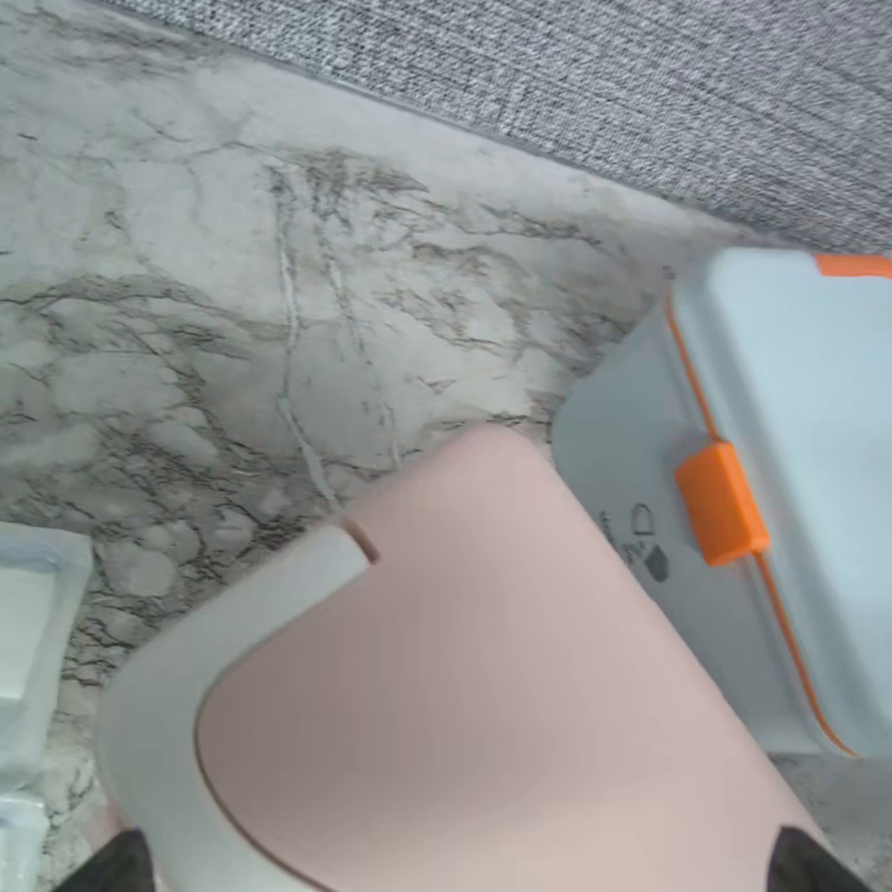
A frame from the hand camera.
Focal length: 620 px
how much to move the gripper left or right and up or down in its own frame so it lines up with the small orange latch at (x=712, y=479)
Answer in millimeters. right: 115 millimeters, down: 21 millimeters
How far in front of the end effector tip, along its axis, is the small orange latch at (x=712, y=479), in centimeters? roughly 18 centimeters
